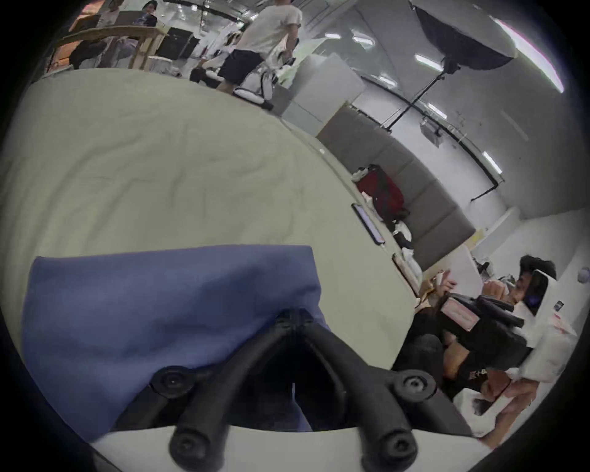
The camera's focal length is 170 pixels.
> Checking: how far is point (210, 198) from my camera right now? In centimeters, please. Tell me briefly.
Looks like 18.9 cm.
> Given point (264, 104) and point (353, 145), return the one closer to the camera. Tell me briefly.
Pretty sure it's point (353, 145).
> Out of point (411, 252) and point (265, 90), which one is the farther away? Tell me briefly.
The more distant is point (265, 90).
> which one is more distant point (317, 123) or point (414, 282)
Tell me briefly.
Point (317, 123) is more distant.
